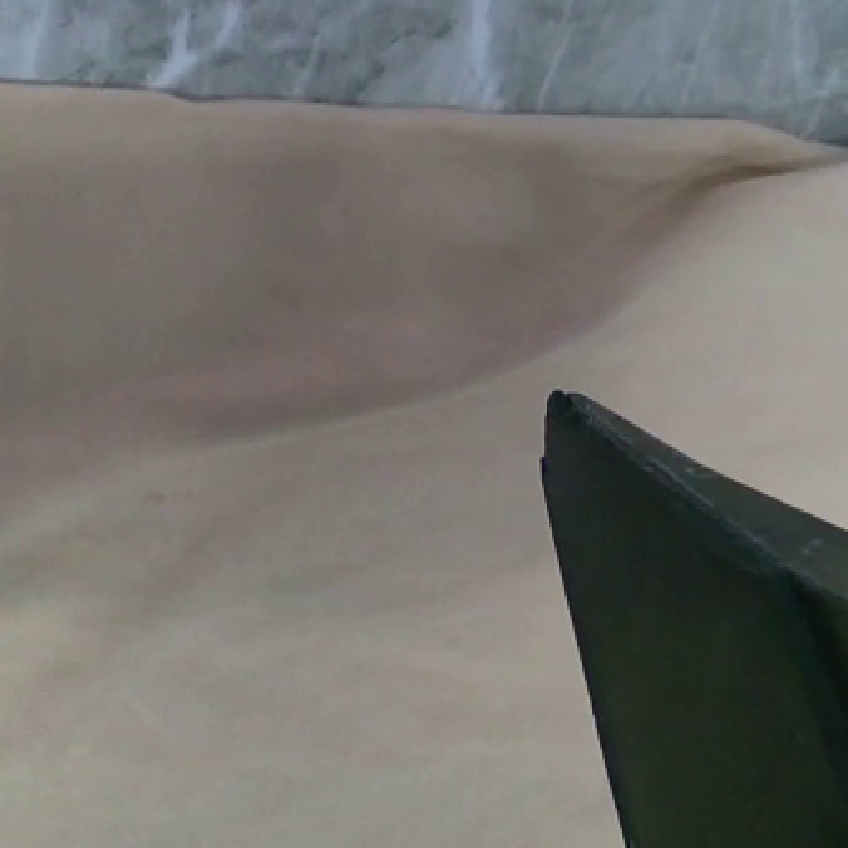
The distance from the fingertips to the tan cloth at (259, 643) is 7.9 cm.
